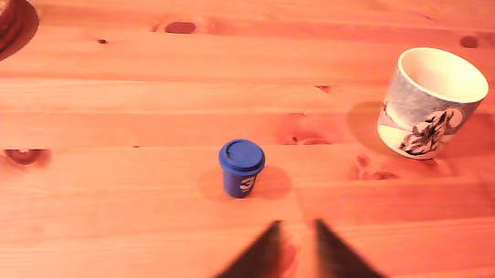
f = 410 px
(1) Width of the cup at pixel x=432, y=102 please. I need it in inches.
Solution: 2.9 inches.
(2) Width of the capsule at pixel x=242, y=167 please. I need it in inches.
Solution: 1.2 inches.
(3) The length of the cup at pixel x=432, y=102 is what? I need it in inches.
Solution: 4.4 inches.
(4) Is the capsule at pixel x=242, y=167 or the cup at pixel x=432, y=102 the nearer one?
Solution: The capsule.
(5) Roughly how long would you say the capsule at pixel x=242, y=167 is? I need it in inches.
Solution: 1.9 inches.
